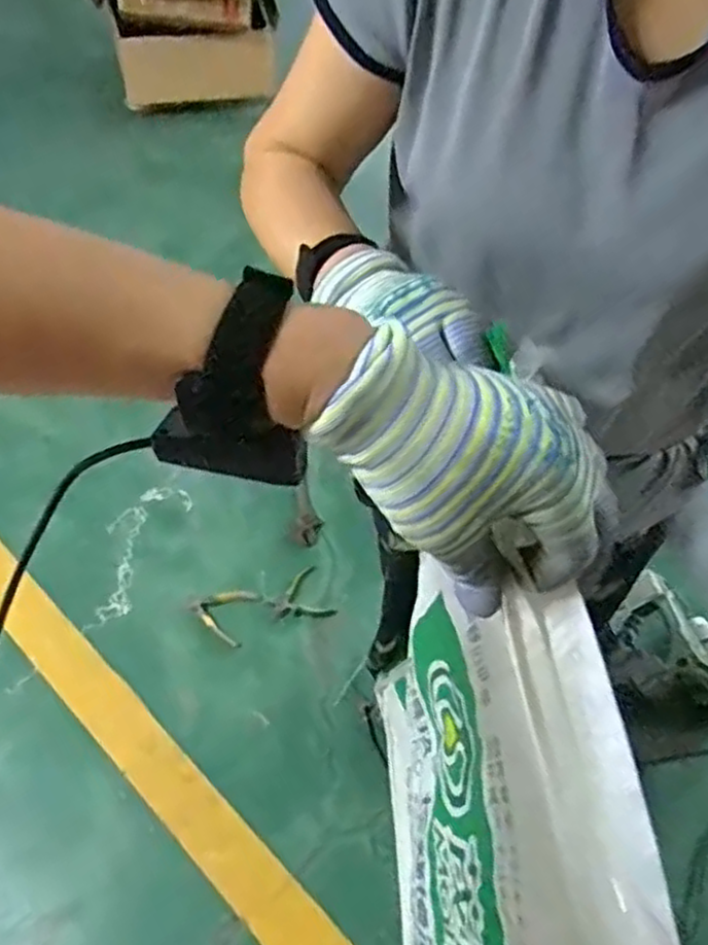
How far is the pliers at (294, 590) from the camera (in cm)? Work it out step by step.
Edge pixels: (273, 610), (336, 610)
Physical size parallel to the image plane ≈ 13.2 cm
Size in the image = 336 - 273 = 63 px
Focal length ≈ 760 px
Distance = focal length * physical size / size in the image = 760 * 13.2 / 63 = 159.2 cm
